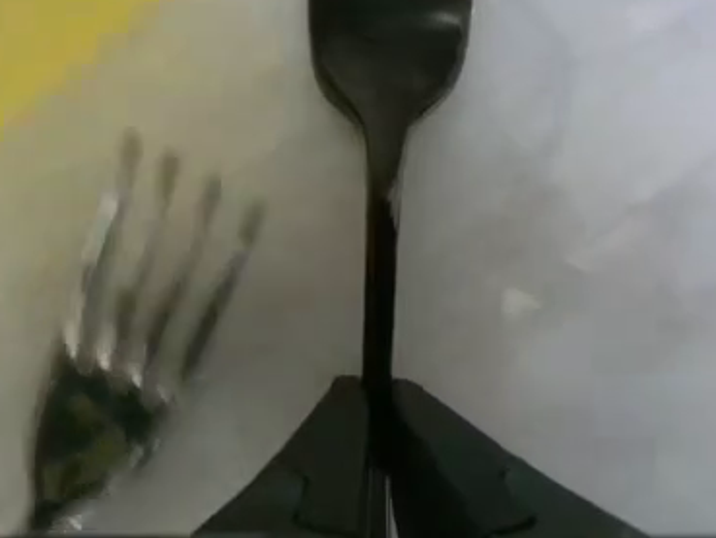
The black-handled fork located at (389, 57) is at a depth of 94 mm.
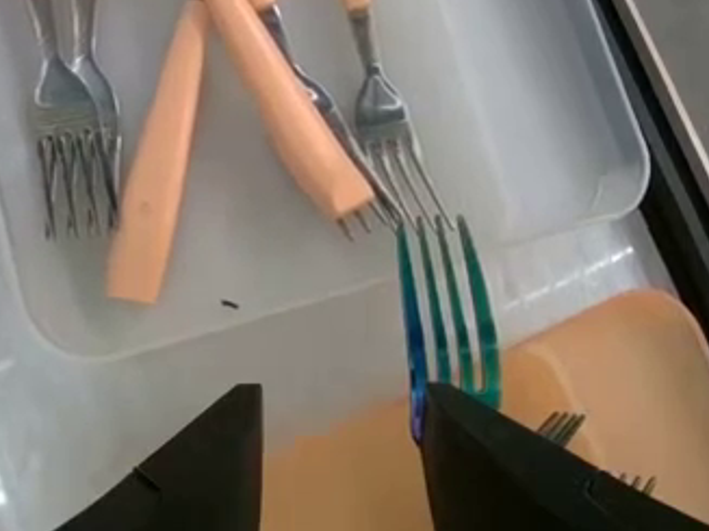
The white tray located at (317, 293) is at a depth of 256 mm.
